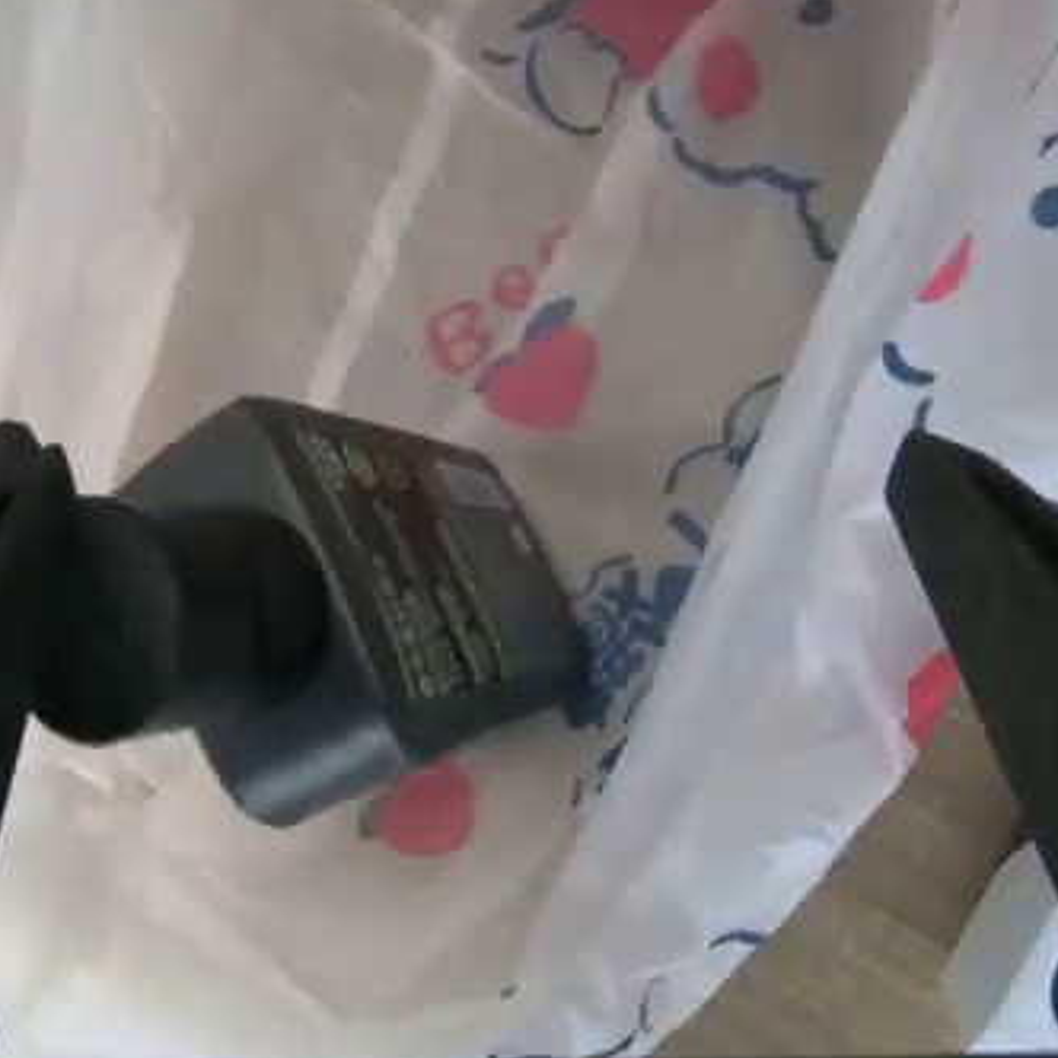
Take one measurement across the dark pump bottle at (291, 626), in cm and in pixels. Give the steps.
Physical span ≈ 6.0 cm
Endpoints: (198, 426), (366, 787)
Span in pixels = √((366 − 198)² + (787 − 426)²) = 398 px
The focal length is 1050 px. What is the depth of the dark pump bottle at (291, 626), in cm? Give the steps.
Depth = focal length × physical span ÷ span in pixels = 1050 × 6.0 ÷ 398 = 15.8 cm
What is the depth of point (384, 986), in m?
0.208
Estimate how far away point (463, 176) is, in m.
0.257
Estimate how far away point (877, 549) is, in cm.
13.6
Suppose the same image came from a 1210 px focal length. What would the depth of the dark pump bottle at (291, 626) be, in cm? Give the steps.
Depth = focal length × physical span ÷ span in pixels = 1210 × 6.0 ÷ 398 = 18.2 cm
